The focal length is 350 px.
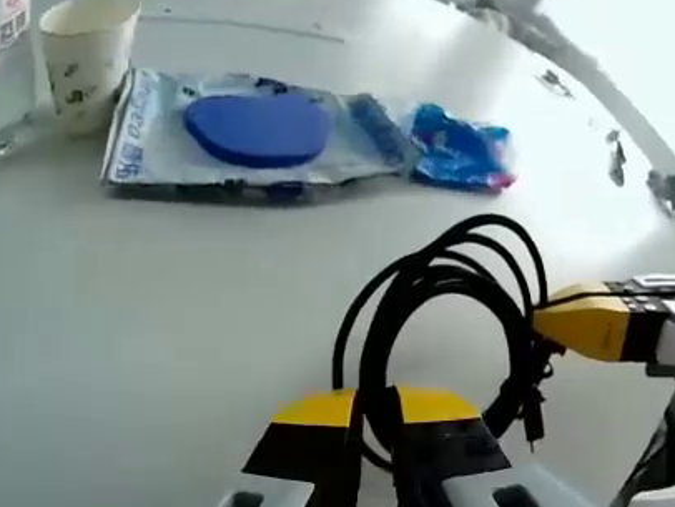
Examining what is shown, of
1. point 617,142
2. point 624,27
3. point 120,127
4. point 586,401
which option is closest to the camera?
point 120,127

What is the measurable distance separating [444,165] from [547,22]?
2550 millimetres

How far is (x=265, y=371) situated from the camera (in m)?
0.158

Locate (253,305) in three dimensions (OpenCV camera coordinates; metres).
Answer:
(-0.043, 0.026, 0.175)

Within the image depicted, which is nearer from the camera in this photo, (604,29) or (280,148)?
(280,148)

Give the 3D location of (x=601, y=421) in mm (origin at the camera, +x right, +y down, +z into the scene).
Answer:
(214, 144, 207)

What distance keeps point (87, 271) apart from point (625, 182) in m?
0.968

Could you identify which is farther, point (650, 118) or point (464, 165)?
point (650, 118)

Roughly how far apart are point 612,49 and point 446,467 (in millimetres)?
2639

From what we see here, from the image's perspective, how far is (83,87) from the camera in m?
0.155

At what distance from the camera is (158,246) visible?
0.171m

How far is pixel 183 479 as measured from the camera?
11.7 cm

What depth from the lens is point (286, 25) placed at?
37.4 cm

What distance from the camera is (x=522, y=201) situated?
334 millimetres

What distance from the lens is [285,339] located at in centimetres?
17.1

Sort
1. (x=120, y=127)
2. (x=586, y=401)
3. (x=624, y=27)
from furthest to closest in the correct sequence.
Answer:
(x=624, y=27) → (x=586, y=401) → (x=120, y=127)

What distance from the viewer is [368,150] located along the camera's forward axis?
0.258m

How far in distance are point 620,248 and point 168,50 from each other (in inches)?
24.35

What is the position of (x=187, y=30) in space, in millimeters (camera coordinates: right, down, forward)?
(-167, -234, 297)

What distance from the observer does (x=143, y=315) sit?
150mm

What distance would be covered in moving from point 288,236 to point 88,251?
11.7cm

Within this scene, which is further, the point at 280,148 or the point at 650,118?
the point at 650,118

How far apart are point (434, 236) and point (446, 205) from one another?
0.140 ft
